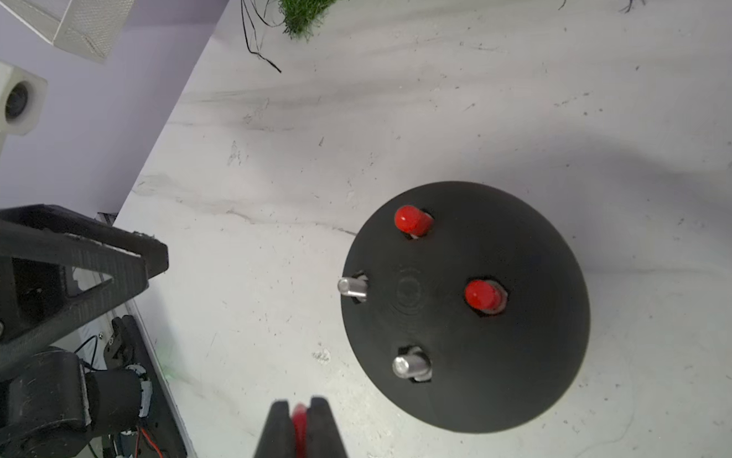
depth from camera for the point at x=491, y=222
Approx. 176mm.
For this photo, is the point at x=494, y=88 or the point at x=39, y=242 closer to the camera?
The point at x=39, y=242.
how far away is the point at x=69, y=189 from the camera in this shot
Approx. 514mm.
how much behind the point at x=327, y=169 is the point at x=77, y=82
Approx. 94mm.
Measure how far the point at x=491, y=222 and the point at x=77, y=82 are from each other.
Approx. 560mm.
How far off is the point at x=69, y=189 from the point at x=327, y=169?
Approx. 463mm.
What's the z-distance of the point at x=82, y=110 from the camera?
Approx. 467mm.
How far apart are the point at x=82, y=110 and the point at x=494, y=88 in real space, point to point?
Approx. 537mm.
